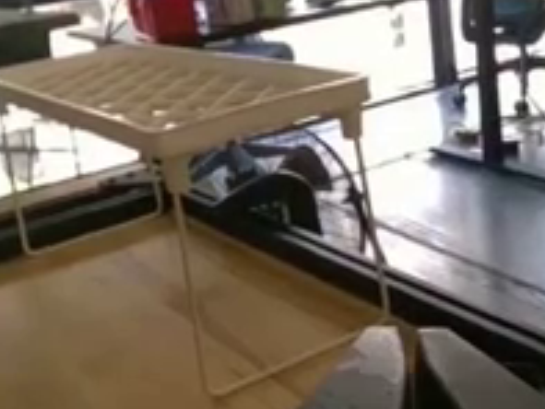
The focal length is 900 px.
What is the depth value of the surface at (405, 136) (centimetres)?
383 cm

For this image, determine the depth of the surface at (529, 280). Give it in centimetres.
259 cm

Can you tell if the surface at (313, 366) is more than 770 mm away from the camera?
Nope

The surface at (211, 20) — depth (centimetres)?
266 cm

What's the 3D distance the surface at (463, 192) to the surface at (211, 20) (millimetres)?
1275 mm

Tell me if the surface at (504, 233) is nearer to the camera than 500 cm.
Yep

